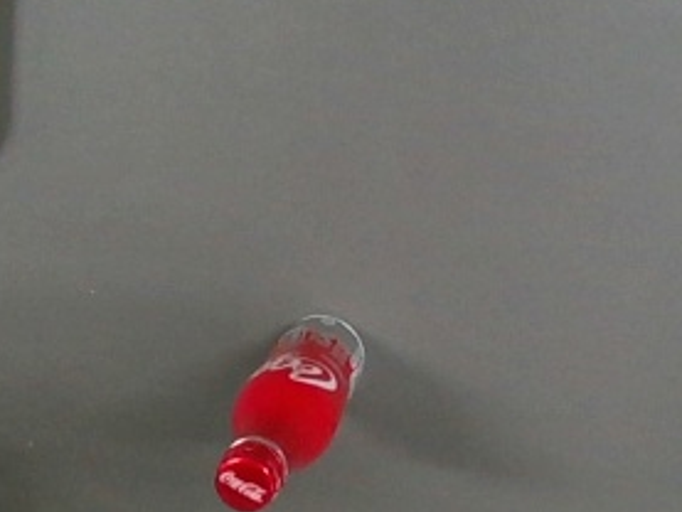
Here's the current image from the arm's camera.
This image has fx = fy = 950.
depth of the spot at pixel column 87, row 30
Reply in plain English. Approximately 570 millimeters.
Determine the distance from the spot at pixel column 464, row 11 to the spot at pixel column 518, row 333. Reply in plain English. roughly 191 millimeters
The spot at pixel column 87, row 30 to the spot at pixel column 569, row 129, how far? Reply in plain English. Estimated: 284 millimeters.
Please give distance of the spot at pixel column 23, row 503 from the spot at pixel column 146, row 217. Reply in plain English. My estimate is 215 millimeters.
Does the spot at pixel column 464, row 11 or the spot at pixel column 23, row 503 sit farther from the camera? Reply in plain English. The spot at pixel column 23, row 503 lies farther out.
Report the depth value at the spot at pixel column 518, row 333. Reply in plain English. The spot at pixel column 518, row 333 sits about 571 millimeters away.
